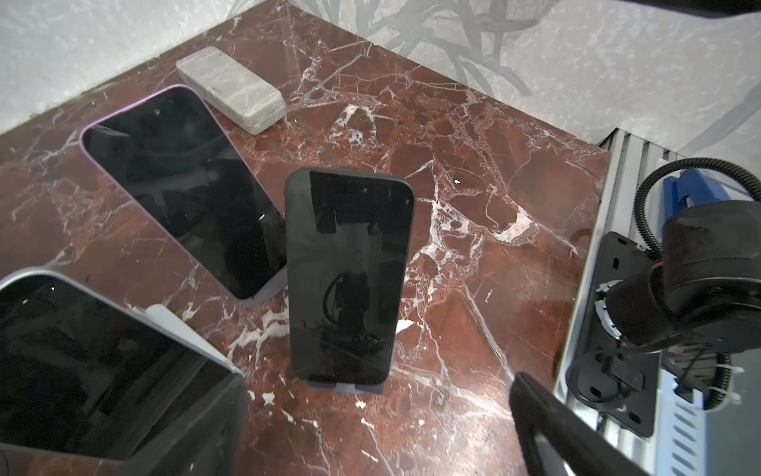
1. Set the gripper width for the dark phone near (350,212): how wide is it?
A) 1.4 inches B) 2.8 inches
B
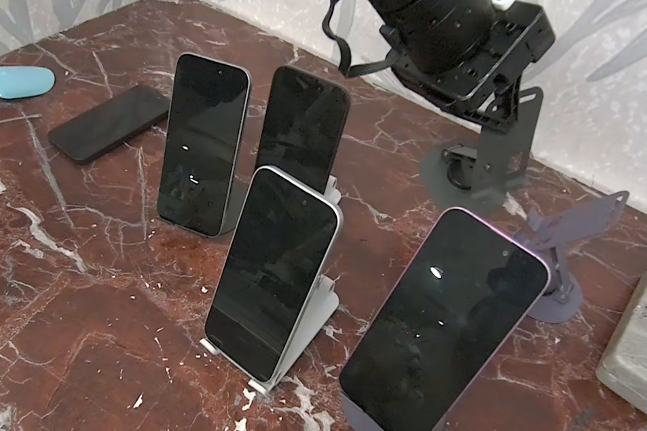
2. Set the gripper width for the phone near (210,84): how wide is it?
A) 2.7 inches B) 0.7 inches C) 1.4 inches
A
